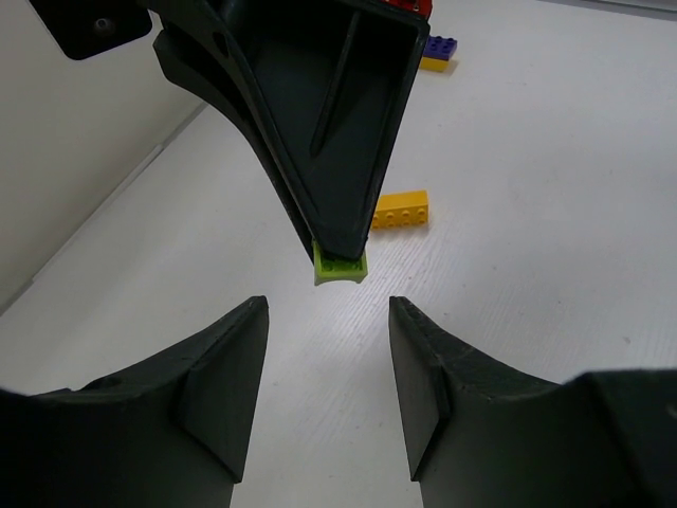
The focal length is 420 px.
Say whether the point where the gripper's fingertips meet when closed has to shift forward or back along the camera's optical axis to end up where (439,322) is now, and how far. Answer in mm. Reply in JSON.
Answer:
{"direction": "forward", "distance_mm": 235}

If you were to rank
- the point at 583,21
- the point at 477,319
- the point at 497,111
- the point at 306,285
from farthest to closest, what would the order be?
the point at 583,21, the point at 497,111, the point at 306,285, the point at 477,319

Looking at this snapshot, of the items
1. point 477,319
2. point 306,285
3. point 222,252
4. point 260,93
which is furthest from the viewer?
point 222,252

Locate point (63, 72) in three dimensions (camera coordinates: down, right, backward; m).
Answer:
(-0.204, -0.302, -0.446)

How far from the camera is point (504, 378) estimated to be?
7.4 cm

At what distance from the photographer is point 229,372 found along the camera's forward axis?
0.334 feet

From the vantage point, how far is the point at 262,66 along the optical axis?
0.137 metres

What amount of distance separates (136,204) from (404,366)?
1.675 ft

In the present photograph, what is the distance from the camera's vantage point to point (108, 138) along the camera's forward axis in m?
0.518

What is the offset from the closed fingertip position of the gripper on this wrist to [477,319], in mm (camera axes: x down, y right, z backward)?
(38, 131, -231)

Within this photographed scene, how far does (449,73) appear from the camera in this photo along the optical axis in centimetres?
54.9

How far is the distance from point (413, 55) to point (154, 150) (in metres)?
0.529

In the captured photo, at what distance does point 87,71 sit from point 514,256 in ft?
1.668

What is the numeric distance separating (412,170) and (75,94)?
1.288ft

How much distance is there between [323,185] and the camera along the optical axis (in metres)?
0.131

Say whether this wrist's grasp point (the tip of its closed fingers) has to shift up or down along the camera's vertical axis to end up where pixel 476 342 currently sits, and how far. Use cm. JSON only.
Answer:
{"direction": "down", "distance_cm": 5.8}

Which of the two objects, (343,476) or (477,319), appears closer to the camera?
(343,476)

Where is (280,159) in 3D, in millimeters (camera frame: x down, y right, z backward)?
(-32, -19, -130)

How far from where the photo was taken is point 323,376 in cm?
37.8

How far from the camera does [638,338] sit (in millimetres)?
348

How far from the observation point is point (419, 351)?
0.092 metres

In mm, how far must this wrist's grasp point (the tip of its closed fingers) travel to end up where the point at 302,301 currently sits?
273

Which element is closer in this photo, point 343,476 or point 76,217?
point 343,476

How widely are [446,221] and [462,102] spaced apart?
0.183m

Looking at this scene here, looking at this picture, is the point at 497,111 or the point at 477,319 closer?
the point at 477,319

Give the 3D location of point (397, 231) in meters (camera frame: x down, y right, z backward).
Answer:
(-0.030, 0.059, -0.441)

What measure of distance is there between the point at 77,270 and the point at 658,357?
0.599 meters
